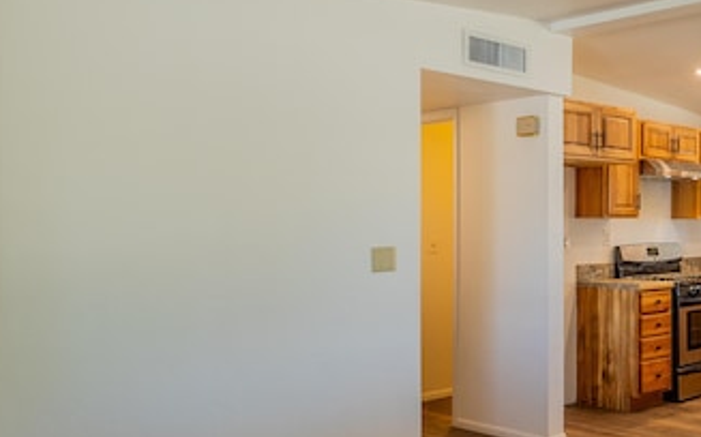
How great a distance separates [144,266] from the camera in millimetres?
3401

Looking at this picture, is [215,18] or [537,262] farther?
[537,262]

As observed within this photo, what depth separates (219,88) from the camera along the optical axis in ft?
11.9

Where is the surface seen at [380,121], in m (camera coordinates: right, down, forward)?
(0.15, -0.47, 4.14)

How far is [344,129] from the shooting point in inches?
158

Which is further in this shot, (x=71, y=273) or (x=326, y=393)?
(x=326, y=393)

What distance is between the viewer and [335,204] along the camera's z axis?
3.96 metres

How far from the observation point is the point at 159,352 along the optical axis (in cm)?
342

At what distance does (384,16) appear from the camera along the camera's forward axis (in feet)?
13.8

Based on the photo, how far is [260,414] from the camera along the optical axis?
3.67 metres

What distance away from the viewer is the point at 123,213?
3.37 metres

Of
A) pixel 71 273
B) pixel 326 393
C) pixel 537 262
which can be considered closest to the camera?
pixel 71 273

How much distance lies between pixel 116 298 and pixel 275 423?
908 mm

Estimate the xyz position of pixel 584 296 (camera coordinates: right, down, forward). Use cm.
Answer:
(177, 59, 614)

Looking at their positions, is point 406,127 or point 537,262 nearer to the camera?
point 406,127

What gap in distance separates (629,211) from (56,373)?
14.8 feet

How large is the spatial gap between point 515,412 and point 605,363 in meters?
1.18

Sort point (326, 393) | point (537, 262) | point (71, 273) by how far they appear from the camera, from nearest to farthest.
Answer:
point (71, 273)
point (326, 393)
point (537, 262)

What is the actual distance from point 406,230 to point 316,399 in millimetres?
968

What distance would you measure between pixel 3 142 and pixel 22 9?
483mm

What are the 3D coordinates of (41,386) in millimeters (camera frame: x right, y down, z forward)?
(-1119, 621, 3150)

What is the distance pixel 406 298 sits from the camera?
421 cm

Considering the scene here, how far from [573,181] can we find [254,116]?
134 inches
